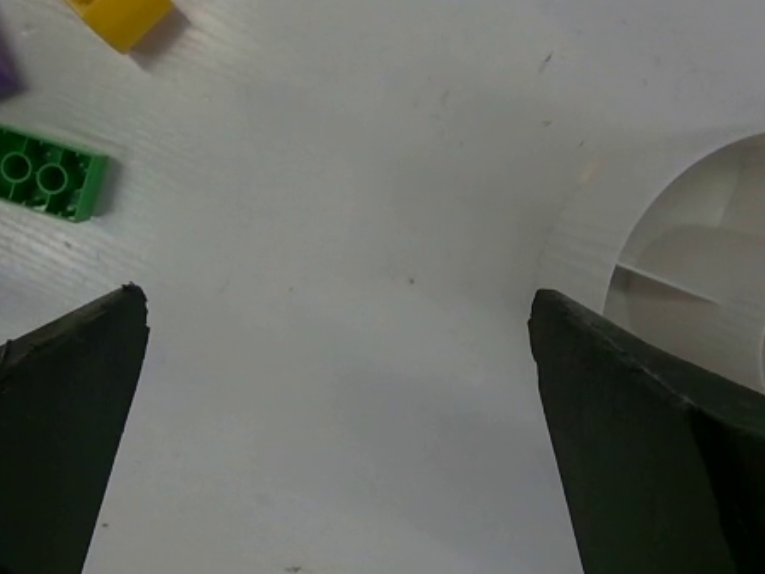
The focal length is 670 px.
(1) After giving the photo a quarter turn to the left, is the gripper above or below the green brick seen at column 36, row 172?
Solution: above
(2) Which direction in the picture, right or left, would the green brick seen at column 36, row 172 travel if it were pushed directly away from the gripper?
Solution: left
